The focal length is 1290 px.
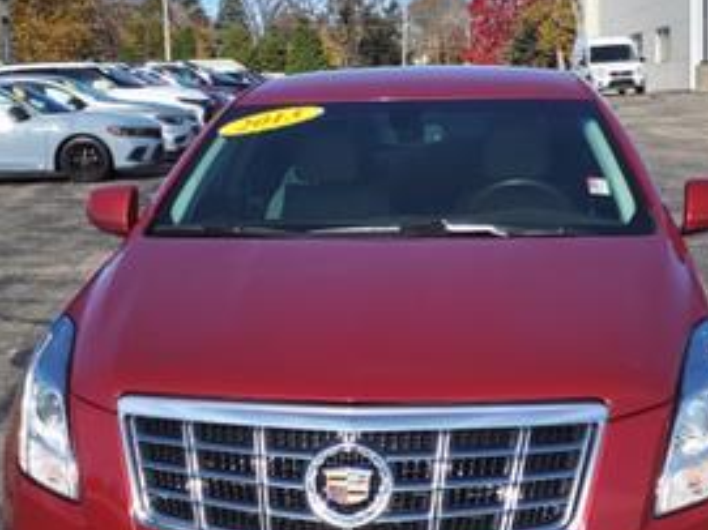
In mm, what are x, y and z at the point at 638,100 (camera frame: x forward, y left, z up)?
(38458, -8332, 4831)

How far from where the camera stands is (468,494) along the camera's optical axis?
8.87 ft

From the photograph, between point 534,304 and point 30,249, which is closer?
point 534,304

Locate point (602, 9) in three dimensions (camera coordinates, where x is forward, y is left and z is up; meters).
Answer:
(64.64, -12.22, 12.65)

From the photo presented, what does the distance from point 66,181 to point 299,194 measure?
13.8 m

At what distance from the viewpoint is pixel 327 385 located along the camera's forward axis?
9.18 ft

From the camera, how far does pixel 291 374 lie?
2844 millimetres

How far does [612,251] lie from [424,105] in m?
1.21

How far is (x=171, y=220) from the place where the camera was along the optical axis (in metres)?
4.10

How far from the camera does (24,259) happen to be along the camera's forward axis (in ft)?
34.7

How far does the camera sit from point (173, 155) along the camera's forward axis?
1841 centimetres

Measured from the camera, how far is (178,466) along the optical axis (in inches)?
110

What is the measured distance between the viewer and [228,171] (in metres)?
4.38

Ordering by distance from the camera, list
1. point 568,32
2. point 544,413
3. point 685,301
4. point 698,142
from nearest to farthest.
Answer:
1. point 544,413
2. point 685,301
3. point 698,142
4. point 568,32

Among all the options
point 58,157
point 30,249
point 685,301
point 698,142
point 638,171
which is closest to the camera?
point 685,301

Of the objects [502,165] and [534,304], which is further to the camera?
[502,165]

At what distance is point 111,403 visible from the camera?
2894mm

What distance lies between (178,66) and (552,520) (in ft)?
125

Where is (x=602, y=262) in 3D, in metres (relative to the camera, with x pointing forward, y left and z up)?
(3.55, -0.67, 0.01)

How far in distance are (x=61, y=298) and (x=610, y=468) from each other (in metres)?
6.49

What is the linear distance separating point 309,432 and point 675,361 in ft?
2.91

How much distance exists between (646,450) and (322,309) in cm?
86
